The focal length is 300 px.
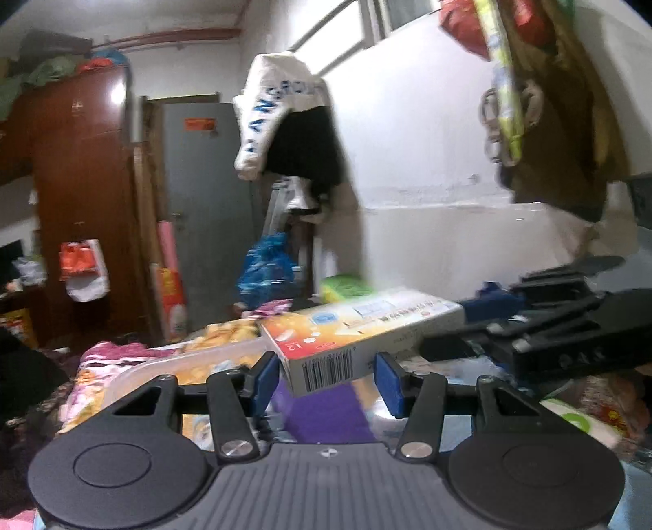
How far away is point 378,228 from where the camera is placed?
115.3cm

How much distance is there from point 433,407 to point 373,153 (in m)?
1.148

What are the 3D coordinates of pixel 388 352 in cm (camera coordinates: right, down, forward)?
(3.4, 3.3, 16.2)

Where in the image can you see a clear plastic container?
(183, 367)

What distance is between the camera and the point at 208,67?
2164 millimetres

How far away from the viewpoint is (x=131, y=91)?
1799mm

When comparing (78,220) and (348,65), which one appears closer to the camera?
(348,65)

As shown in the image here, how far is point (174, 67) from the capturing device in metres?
2.011

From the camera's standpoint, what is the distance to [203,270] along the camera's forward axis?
7.885 feet

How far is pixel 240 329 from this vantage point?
1115 mm

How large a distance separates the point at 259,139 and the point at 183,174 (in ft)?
4.959

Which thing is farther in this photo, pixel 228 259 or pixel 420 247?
pixel 228 259

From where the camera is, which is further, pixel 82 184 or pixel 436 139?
pixel 82 184

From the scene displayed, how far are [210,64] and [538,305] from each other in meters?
3.209

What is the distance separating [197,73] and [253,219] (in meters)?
1.599

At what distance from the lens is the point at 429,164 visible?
0.866 meters

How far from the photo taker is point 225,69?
7.349 feet

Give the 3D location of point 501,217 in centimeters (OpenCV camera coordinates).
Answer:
(46.2, -19.4, 69.0)
